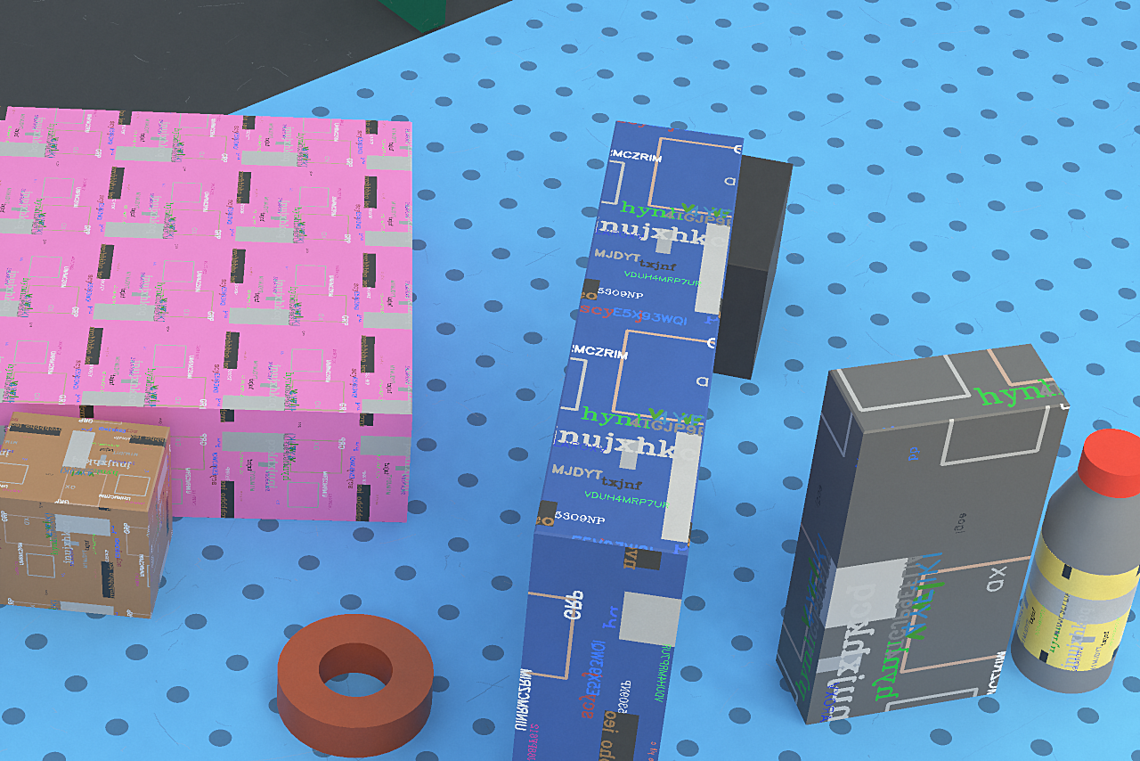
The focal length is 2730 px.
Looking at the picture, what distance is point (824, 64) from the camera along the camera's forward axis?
160.1cm

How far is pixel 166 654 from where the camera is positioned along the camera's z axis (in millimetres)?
1203

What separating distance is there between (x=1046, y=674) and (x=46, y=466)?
453 millimetres

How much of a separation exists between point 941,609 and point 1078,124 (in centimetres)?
48.8

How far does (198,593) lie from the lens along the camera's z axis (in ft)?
4.04

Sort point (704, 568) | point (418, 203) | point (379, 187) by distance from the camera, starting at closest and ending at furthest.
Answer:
point (704, 568) < point (379, 187) < point (418, 203)

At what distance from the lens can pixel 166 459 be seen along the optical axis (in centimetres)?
121.7

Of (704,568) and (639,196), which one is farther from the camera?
(704,568)

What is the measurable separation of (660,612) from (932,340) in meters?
0.45

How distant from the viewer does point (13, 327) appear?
125.7cm

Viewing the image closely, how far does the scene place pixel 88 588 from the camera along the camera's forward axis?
1207 mm

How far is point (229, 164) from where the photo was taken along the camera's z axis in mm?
1365

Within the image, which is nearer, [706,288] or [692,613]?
[706,288]

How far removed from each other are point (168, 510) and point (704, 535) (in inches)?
9.88

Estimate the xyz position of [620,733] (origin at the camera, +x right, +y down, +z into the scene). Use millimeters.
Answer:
(19, 136, 1053)

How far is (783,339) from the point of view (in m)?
1.40

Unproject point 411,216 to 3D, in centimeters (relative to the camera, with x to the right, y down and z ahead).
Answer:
(-7.8, -8.0, 134.4)
